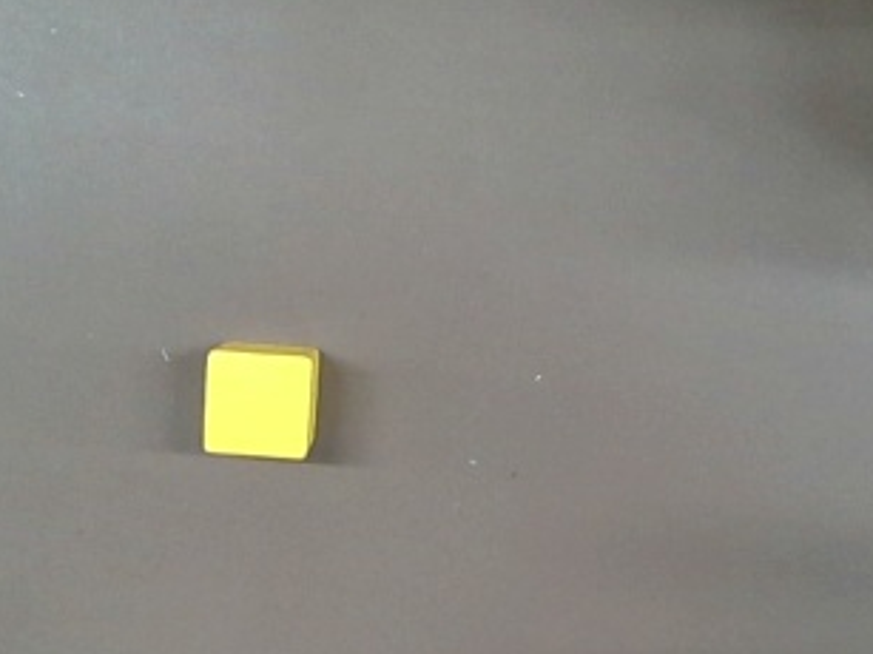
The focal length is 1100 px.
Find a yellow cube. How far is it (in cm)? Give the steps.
Pixel: (263, 385)
Endpoints: (257, 454), (264, 344)
Apparent size = sqrt((264 - 257)**2 + (454 - 344)**2) = 110 px
True size ~ 5.2 cm
Depth = focal length * true size / apparent size = 1100 * 5.2 / 110 = 52.0 cm
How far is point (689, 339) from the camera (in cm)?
56.1
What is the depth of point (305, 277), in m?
0.555
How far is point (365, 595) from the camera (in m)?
0.593
